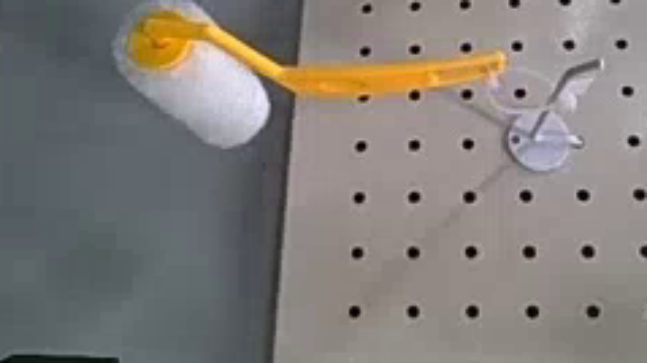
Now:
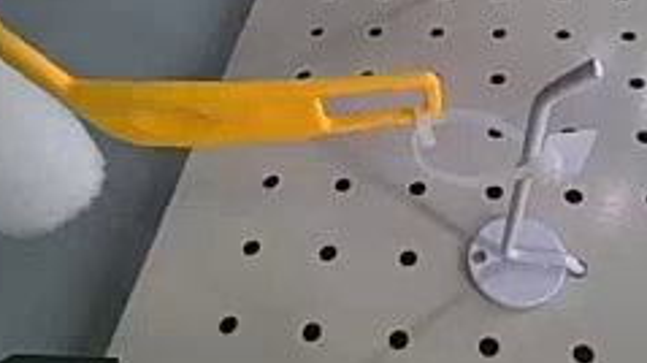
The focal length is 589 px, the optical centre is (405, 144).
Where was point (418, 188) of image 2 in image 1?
[467, 94]
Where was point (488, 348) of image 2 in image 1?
[525, 196]
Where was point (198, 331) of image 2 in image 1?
[340, 205]
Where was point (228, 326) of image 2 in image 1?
[359, 198]
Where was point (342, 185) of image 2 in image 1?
[414, 95]
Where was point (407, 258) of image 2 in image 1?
[467, 144]
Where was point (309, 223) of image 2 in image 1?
[397, 126]
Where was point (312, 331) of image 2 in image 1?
[414, 196]
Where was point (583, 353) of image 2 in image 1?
[582, 194]
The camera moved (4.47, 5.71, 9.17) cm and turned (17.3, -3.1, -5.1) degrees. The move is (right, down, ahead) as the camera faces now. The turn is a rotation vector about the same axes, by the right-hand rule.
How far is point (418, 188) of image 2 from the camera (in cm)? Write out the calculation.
In image 1: (467, 94)
Lens distortion: small
Without the rotation = (467, 94) rotated by (-17.3, 3.1, 5.1) degrees = (498, 282)
Shift in y = 282 - 188 = 94 px
Pixels from centre = 282 - 144 = 138 px
Depth = (focal length * move down - pixels from centre * move ahead) / shift = (589 * 5.71 - 138 * 9.17) / 94 = (3363.19 - 1265.46) / 94 = 2097.73 / 94 = 22.3 cm
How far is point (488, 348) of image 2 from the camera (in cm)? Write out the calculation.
In image 1: (525, 196)
Lens distortion: small
Without the rotation = (525, 196) rotated by (-17.3, 3.1, 5.1) degrees = (556, 401)
Shift in x = 556 - 488 = 68 px
Pixels from centre = 556 - 405 = 151 px
Depth = (focal length * move right - pixels from centre * move ahead) / shift = (589 * 4.47 - 151 * 9.17) / 68 = (2632.83 - 1384.67) / 68 = 1248.16 / 68 = 18.4 cm
